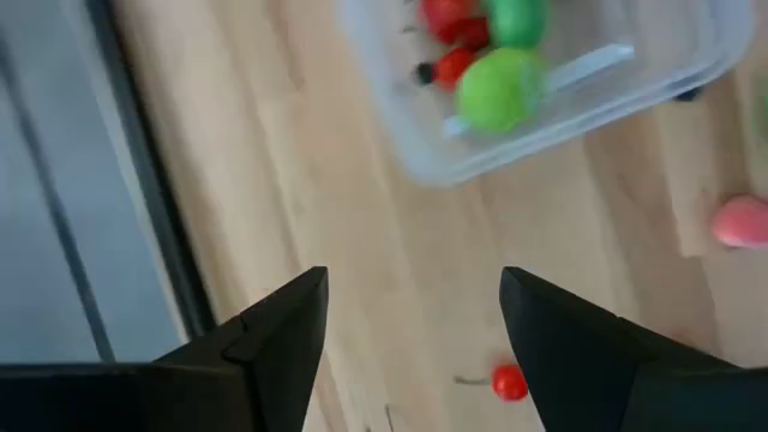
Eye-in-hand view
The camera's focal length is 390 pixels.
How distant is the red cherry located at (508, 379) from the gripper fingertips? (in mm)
approximately 212 millimetres
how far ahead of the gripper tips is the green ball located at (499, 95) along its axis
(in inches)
approximately 4.9 inches
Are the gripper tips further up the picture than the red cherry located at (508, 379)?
yes
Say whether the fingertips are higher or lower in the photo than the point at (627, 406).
higher
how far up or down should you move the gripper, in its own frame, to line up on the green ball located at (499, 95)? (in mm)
up 47 millimetres
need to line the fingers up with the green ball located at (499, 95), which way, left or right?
right
